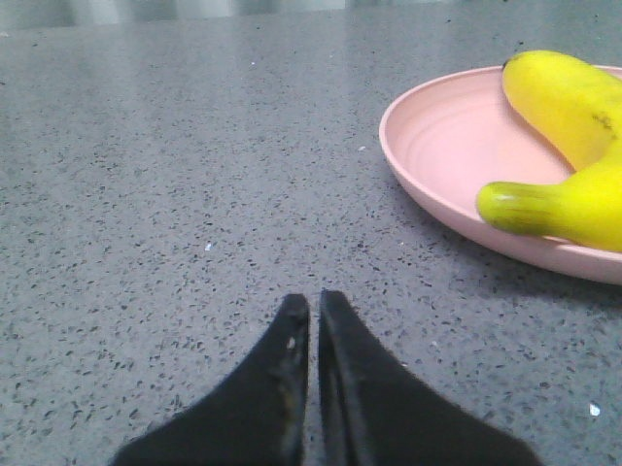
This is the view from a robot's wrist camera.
Compared with panning left, does panning the camera right carry less or more chance of the banana located at (567, 97) blocking the middle of the view?
More.

If this photo were flipped top-to-bottom, on which side would the pink plate located at (454, 138) appear, left or right?
Right.

In standard image coordinates, is the x value of the banana located at (567, 97) greater than half the image width?
Yes.

